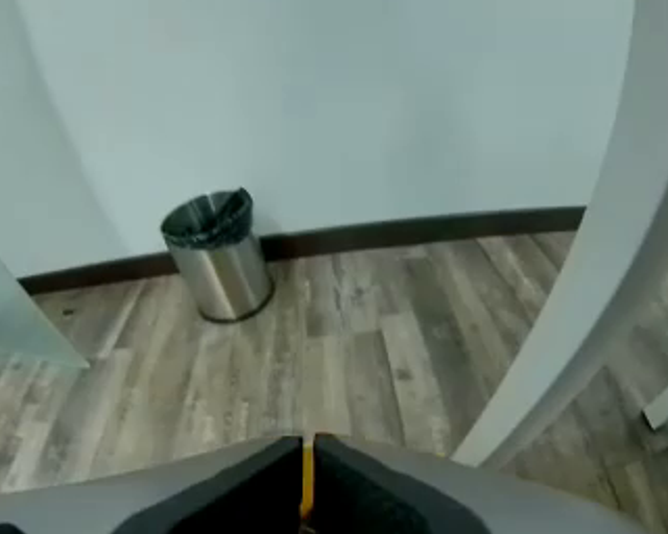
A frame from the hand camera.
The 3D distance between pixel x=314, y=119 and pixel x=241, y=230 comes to 349 millimetres.
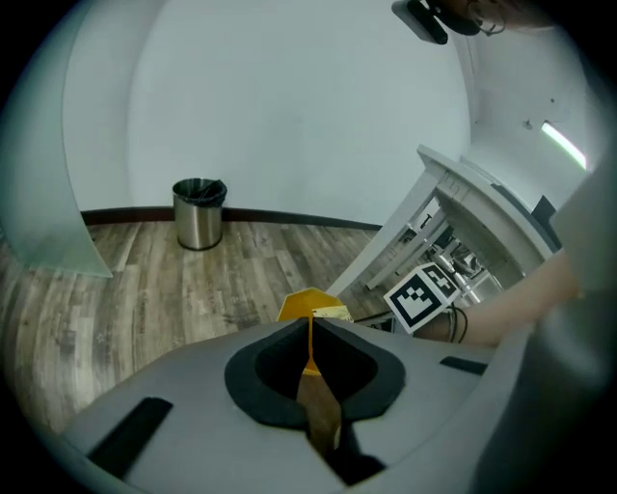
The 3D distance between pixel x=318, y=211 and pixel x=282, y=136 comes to 671 millimetres.
